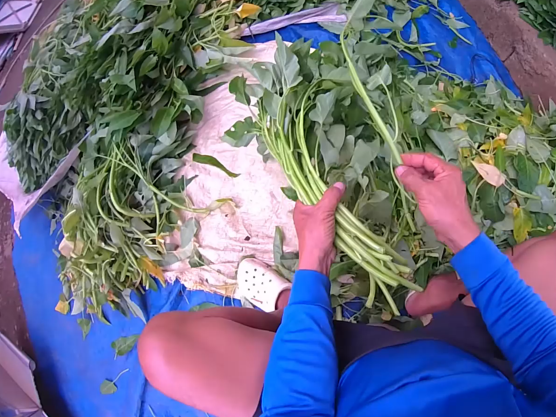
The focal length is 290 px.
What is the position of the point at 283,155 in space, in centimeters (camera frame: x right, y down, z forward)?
(0.8, -9.8, 53.0)

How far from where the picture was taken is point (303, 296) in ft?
1.355

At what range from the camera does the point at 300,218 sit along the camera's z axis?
19.04 inches

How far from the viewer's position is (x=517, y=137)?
53.8 centimetres

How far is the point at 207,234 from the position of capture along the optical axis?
2.646ft

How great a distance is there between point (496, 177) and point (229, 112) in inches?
31.76

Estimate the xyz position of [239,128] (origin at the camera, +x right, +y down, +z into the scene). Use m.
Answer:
(-0.096, -0.183, 0.654)

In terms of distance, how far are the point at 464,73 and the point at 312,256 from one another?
0.898m

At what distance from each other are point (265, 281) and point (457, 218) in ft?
1.703

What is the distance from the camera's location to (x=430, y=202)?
0.334 meters

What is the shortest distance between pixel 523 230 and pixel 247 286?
711 mm

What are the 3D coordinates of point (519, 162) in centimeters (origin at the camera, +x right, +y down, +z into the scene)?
(55.2, -13.3, 50.1)

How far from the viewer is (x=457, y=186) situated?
0.325m

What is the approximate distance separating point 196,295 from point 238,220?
9.51 inches

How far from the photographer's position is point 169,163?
2.754 ft

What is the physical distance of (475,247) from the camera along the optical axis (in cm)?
30.7

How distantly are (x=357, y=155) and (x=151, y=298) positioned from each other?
2.363 ft

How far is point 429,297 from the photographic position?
0.580m
